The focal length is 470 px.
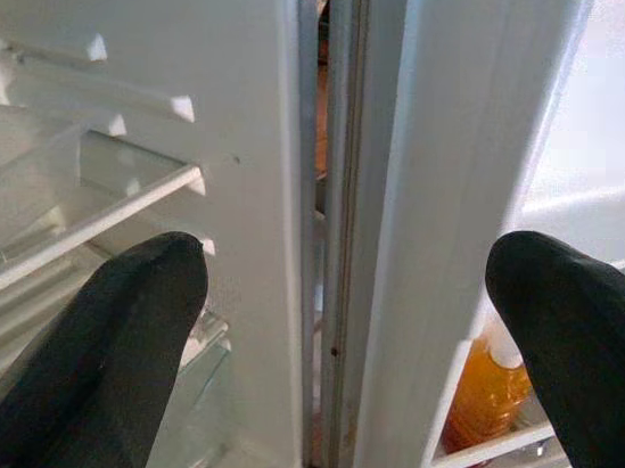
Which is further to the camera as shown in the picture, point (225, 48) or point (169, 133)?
point (169, 133)

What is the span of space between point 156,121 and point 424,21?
199 millimetres

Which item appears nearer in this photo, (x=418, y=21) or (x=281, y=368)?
(x=418, y=21)

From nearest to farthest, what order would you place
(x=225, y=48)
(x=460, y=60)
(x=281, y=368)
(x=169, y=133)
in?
(x=460, y=60) → (x=225, y=48) → (x=169, y=133) → (x=281, y=368)

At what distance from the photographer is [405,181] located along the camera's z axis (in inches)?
10.74

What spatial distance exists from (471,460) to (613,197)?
0.872ft

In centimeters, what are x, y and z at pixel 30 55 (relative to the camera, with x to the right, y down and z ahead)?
(-22.7, -14.4, 36.8)

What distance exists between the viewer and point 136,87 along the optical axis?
1.052ft

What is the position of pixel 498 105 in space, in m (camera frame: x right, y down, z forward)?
(0.081, -0.056, 0.200)

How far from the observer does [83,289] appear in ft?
0.233

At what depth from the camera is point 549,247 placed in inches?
3.36

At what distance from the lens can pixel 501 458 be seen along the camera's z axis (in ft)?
1.585

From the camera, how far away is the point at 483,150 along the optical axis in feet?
0.709

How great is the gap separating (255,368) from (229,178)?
0.210 m

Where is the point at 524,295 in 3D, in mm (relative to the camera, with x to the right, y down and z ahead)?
(41, 12, 89)

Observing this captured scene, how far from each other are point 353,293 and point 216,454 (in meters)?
0.317

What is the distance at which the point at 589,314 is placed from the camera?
0.069m

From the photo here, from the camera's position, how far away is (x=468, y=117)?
0.713 feet

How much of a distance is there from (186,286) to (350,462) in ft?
1.590

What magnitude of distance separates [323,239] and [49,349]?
0.271 meters

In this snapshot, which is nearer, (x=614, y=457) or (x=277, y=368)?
(x=614, y=457)

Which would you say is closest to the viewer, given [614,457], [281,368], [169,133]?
[614,457]

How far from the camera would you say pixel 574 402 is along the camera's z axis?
7.3 centimetres
